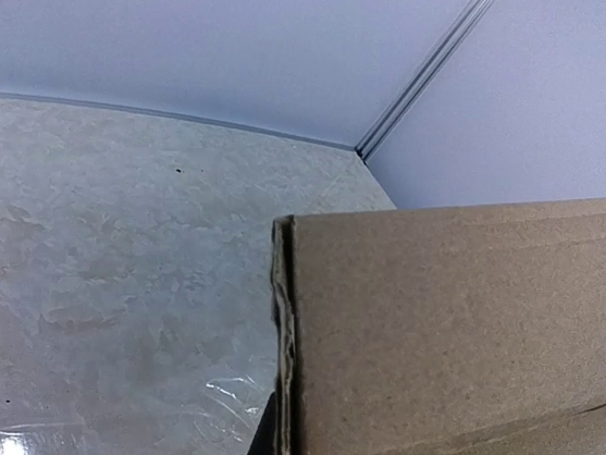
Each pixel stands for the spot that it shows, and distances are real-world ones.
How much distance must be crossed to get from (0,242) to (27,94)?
11.02 inches

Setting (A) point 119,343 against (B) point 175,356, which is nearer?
(A) point 119,343

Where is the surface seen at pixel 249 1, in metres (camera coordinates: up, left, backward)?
(0.329, 0.077, -0.491)

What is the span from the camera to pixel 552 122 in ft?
1.929

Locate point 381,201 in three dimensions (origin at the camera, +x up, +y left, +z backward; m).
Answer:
(0.050, -0.155, -0.749)

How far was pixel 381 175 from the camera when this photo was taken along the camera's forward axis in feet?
2.931

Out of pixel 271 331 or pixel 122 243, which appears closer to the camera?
pixel 122 243

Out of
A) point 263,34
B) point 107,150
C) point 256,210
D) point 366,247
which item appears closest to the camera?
point 366,247

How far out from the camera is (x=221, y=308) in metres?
0.379

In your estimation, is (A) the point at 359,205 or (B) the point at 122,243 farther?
(A) the point at 359,205

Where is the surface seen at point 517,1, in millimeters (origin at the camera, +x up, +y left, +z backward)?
(458, -445, -609)

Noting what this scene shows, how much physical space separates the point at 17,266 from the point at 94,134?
0.224m

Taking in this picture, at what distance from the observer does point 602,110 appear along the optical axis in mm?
512

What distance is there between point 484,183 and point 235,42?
52.8 cm

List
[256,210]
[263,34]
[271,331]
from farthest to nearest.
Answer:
[263,34]
[256,210]
[271,331]

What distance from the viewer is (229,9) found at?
48.8 cm

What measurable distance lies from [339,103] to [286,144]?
16.1 centimetres

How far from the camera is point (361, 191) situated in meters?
0.728

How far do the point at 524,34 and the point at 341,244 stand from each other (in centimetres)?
79.3

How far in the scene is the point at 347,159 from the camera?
31.45 inches

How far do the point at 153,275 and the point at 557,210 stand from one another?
35.2 cm

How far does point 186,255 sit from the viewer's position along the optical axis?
0.398 meters

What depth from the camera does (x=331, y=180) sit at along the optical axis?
0.691 m
